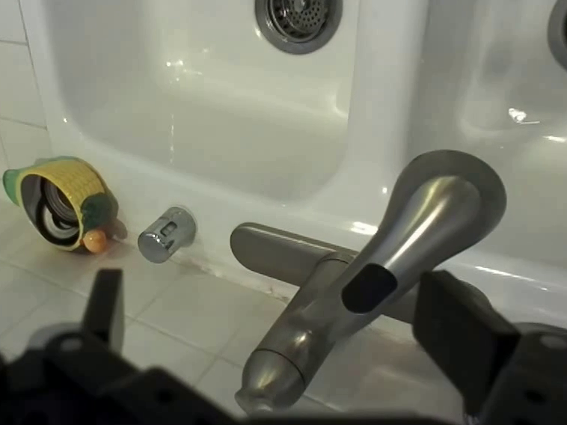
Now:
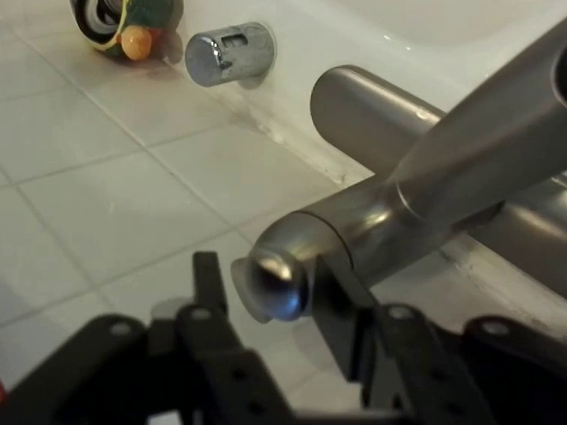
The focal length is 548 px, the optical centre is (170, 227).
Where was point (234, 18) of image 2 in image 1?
[158, 206]
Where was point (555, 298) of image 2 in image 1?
hidden
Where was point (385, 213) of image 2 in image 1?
[303, 335]
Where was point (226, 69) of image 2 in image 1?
[170, 247]
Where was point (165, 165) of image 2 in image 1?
[154, 326]
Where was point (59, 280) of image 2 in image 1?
out of view
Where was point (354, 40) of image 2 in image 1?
[244, 207]
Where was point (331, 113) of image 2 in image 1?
[248, 253]
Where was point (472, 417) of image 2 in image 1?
on the gripper
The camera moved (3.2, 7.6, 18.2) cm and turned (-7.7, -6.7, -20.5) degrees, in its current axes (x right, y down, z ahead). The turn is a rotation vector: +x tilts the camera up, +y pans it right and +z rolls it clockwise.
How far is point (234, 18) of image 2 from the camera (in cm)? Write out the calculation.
Match in image 1: (158, 206)
Lens distortion: small
With the camera's turn undone = (158, 206) rotated by (7.7, 6.7, 20.5) degrees = (243, 141)
Shift in y = 141 − 18 = 123 px
Pixels from centre = 141 − 227 = -86 px
Depth = (focal length × move down − pixels from centre × move ahead) / shift = (548 × 7.6 − (-86) × 18.2) / 123 = (4164.8 − (-1565.2)) / 123 = 5730 / 123 = 46.6 cm
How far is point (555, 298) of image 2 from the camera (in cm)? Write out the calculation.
Match in image 1: hidden, so can't triangulate
Estimated depth ≈ 32.6 cm
